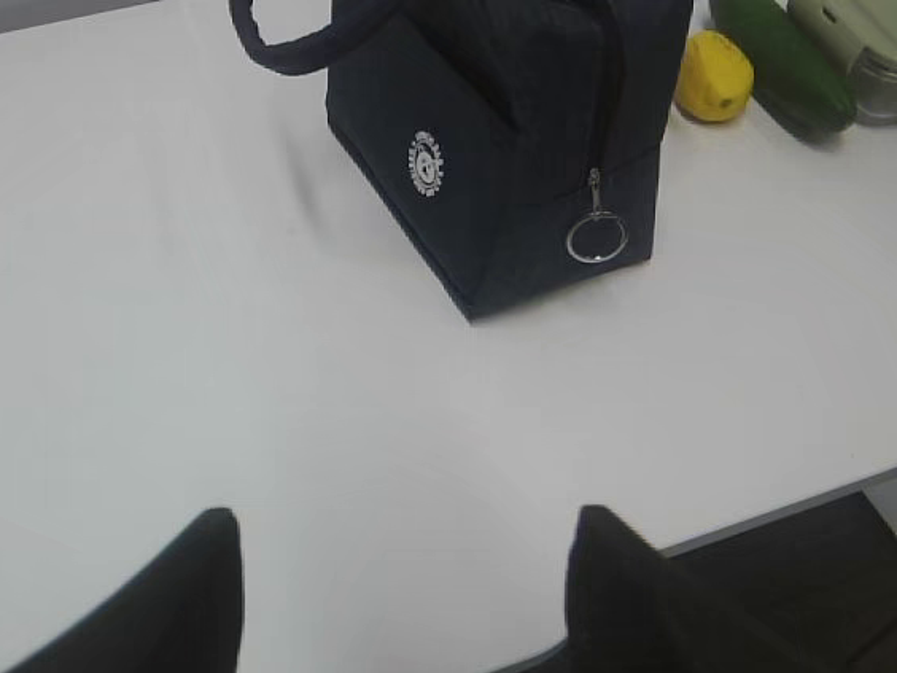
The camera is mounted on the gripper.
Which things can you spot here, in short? Dark bag, yellow object, long green object, pale container, gripper fingers
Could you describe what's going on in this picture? A dark navy bag with a round white emblem and a zipper with a ring pull stands on a white surface. Behind it on the right are a yellow object, a long green object and part of a pale container. Two dark gripper fingers reach in from the bottom edge.
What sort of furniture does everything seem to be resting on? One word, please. Table
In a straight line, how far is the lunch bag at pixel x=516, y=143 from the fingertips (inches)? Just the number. 10.3
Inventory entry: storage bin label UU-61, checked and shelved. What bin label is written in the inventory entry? UU-61
